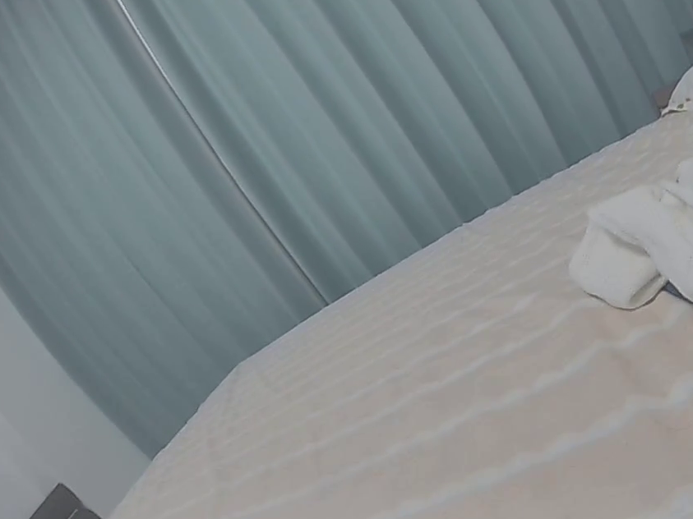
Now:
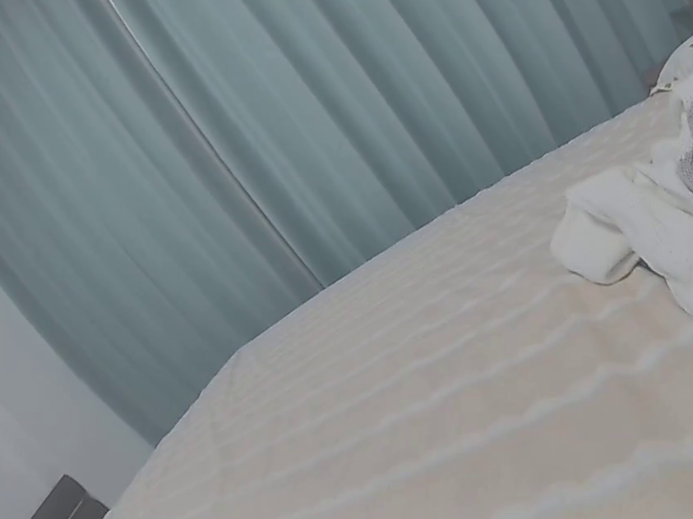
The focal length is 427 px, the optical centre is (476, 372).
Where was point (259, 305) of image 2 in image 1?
[261, 319]
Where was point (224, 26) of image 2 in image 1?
[234, 37]
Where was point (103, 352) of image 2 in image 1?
[103, 361]
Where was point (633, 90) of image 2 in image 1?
[643, 111]
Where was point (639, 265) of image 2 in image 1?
[665, 290]
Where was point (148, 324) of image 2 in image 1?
[149, 335]
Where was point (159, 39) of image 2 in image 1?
[170, 47]
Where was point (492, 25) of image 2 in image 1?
[503, 43]
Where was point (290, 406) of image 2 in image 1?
[290, 426]
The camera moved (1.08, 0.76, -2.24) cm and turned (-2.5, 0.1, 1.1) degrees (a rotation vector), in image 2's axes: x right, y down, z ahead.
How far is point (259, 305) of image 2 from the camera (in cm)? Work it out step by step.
In image 1: (261, 319)
Lens distortion: too large to triangulate
Estimated depth ≈ 169.1 cm
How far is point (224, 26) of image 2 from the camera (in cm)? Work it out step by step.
In image 1: (234, 37)
Lens distortion: too large to triangulate
Estimated depth ≈ 106.3 cm
